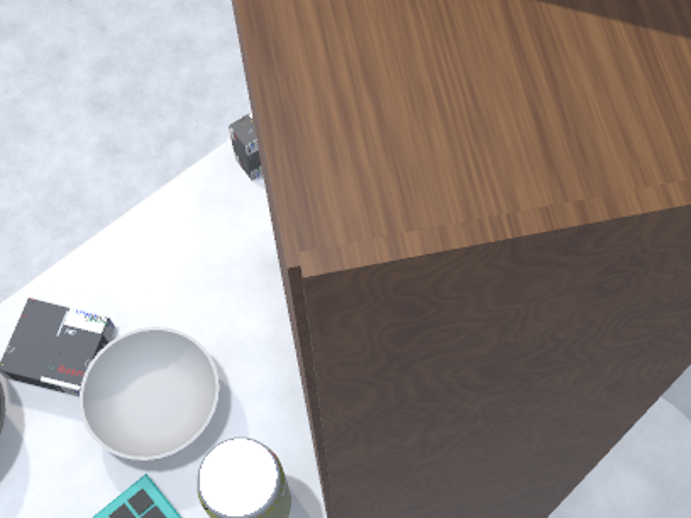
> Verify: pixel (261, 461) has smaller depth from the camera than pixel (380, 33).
No.
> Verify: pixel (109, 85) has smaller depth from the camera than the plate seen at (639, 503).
No.
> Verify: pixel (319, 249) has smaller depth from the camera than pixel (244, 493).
Yes.
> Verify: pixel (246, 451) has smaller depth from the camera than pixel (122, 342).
Yes.
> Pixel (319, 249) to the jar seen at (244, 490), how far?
Approximately 560 mm.
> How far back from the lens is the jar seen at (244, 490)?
Approximately 796 mm.
